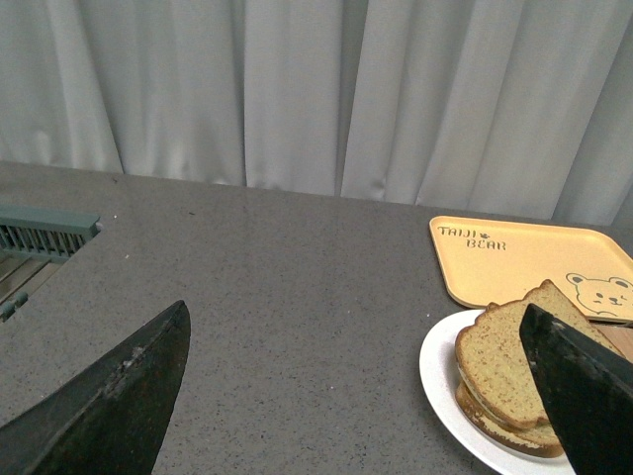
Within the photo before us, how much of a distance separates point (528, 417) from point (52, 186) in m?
0.832

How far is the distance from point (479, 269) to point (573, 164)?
0.297 m

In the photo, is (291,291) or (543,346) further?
(291,291)

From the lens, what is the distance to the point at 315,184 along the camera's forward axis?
748 mm

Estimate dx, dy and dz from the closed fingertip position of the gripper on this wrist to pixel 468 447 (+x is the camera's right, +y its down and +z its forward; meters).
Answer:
(0.116, 0.151, 0.223)

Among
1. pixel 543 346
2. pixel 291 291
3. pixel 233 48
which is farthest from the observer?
pixel 233 48

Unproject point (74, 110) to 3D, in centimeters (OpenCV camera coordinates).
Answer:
(-44.8, -24.7, 72.5)

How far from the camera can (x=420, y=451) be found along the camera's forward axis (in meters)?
0.349

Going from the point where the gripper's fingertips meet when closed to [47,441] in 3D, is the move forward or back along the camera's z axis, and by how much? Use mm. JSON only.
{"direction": "back", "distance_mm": 44}

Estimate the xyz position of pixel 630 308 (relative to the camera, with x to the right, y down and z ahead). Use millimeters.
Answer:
(425, 87, 528)

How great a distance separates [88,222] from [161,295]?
24.0 centimetres

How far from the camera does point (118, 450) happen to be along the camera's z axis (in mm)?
70

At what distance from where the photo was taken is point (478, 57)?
1.892 ft

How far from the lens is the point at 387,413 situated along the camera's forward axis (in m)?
0.378

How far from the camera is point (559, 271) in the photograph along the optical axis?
1.951 feet

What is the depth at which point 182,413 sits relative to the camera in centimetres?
36.7

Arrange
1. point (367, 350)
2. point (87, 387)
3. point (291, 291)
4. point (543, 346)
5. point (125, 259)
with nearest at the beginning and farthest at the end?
point (87, 387)
point (543, 346)
point (367, 350)
point (291, 291)
point (125, 259)

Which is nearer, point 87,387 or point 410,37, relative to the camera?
point 87,387

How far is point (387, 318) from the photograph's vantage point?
487mm

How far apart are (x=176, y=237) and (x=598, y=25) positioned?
687 millimetres

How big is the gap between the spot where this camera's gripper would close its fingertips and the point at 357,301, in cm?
41.4

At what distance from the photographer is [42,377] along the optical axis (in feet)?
1.289

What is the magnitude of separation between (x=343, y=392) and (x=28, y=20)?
77.7 centimetres

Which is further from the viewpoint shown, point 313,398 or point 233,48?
point 233,48

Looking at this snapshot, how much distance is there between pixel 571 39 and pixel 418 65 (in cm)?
21.6

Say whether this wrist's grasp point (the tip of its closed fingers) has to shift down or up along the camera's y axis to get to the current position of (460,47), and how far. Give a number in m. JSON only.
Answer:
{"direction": "up", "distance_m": 0.309}

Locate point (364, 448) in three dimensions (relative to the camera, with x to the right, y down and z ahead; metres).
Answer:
(0.043, 0.182, 0.348)
